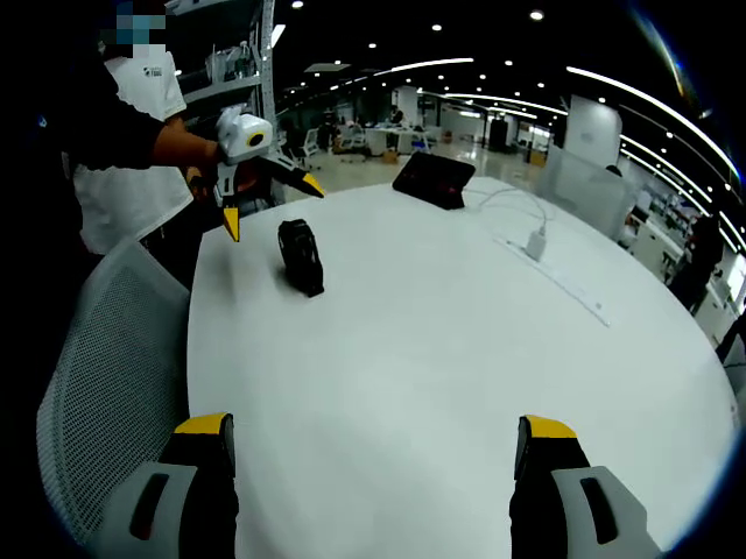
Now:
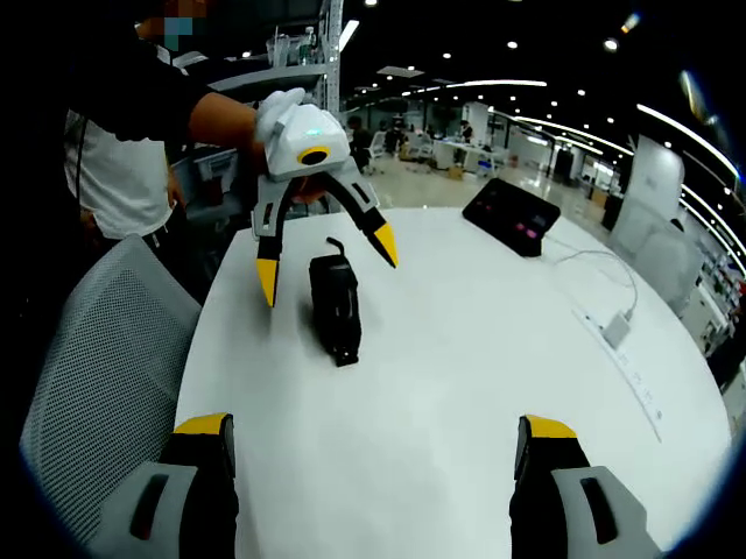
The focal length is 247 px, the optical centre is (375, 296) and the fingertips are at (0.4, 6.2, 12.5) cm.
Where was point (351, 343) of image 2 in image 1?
[316, 277]
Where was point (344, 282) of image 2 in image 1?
[305, 233]
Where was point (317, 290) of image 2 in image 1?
[285, 245]
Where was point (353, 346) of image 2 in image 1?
[319, 281]
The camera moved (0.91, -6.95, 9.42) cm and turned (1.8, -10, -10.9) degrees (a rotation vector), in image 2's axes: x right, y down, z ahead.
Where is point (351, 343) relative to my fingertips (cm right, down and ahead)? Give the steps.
In image 1: (316, 277)
Lens distortion: small
Without the rotation = (316, 277) rotated by (-1.8, 10, 10.9) degrees = (364, 279)
Shift in y = 279 - 343 = -64 px
Pixels from centre = 279 - 296 = -17 px
Depth = (focal length × move down - pixels from centre × move ahead) / shift = (247 × (-6.95) - (-17) × 9.42) / (-64) = (-1716.65 - (-160.14)) / (-64) = -1556.51 / (-64) = 24.3 cm
Right of the camera = (x - centre x) × depth / focal length = (351 - 375) × 24.3 / 247 = -2.4 cm
Down from the camera = (y - centre y) × depth / focal length = (343 - 296) × 24.3 / 247 = 4.6 cm
Offset = (right, down, depth) - fingertips = (-2.4, 4.6, 24.3) - (0.4, 6.2, 12.5) = (-2.8, -1.6, 11.8) cm
Would the fingertips close on that exact spot? no
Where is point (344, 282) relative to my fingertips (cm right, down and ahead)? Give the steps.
In image 1: (305, 233)
Lens distortion: too large to triangulate
Depth by eye ≈ 23.6 cm
Right of the camera = (x - centre x) × depth / focal length = (344 - 375) × 23.6 / 247 = -3.0 cm
Down from the camera = (y - centre y) × depth / focal length = (282 - 296) × 23.6 / 247 = -1.3 cm
Offset = (right, down, depth) - fingertips = (-3.0, -1.3, 23.6) - (0.4, 6.2, 12.5) = (-3.4, -7.5, 11.1) cm
Would the fingertips close on that exact spot? no
